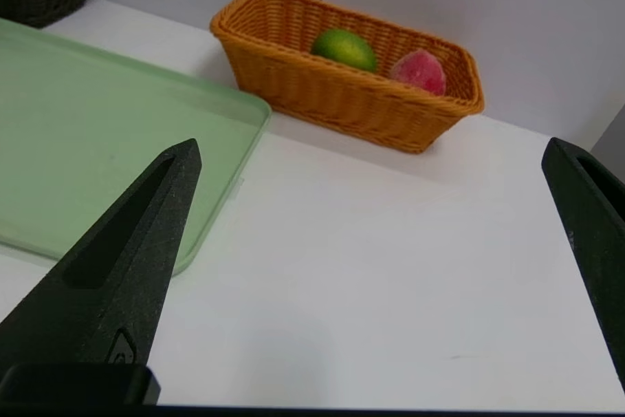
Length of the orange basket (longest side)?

Around 274 mm.

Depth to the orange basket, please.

Around 468 mm.

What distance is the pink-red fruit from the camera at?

Around 505 mm.

